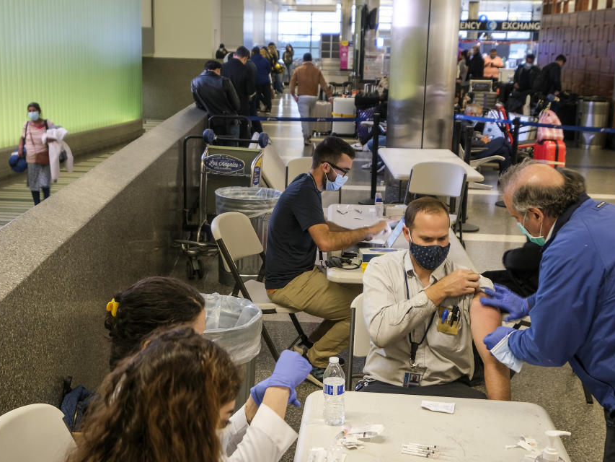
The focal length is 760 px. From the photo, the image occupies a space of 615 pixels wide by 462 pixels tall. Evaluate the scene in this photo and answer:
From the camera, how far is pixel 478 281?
9.99 feet

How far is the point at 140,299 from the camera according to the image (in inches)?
81.3

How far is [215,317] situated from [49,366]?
33.9 inches

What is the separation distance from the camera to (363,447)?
2.23 metres

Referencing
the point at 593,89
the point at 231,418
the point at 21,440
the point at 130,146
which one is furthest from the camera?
the point at 593,89

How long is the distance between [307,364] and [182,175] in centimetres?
494

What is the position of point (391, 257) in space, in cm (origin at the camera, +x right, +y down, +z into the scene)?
(36, 11, 328)

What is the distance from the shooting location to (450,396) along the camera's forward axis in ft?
9.59

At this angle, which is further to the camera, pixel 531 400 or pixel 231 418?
pixel 531 400

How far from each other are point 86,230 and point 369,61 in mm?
14837

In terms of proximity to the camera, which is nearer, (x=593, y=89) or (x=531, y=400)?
(x=531, y=400)

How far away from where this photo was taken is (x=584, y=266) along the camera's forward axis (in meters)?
2.23

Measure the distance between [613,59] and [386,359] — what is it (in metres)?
14.4

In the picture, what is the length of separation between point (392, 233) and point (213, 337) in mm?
1788

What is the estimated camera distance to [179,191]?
267 inches

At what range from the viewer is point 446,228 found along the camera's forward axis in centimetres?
321

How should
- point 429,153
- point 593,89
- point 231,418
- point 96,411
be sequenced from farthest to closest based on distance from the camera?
point 593,89, point 429,153, point 231,418, point 96,411

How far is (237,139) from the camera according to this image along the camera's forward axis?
22.2 ft

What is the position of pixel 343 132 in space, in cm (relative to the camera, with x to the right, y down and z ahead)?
(71, -193, 1485)

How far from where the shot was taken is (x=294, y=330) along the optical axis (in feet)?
16.8

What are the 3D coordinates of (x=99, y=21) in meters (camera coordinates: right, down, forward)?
(-3.45, -3.47, 12.55)

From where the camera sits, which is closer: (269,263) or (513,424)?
(513,424)

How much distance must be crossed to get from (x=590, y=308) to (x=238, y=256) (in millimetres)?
2590
